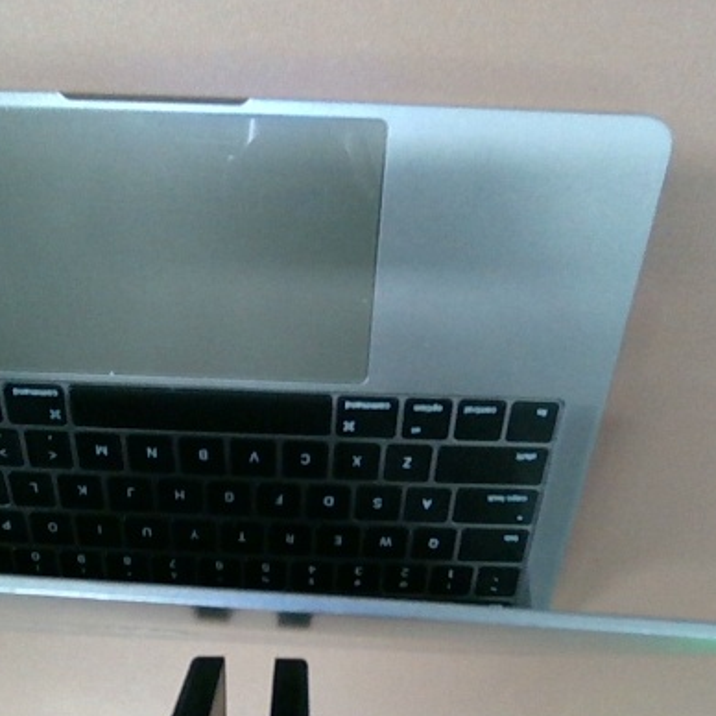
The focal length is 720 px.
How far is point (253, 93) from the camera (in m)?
0.211
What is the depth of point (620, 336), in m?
0.237
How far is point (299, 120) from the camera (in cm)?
20.8
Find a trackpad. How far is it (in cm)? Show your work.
Location: (167, 238)
Opposite edges: (147, 376), (157, 112)
Apparent span = √((157 − 147)² + (376 − 112)²) = 264 px
True span ≈ 8.4 cm
Depth = focal length × true span / apparent span = 720 × 8.4 / 264 = 22.9 cm
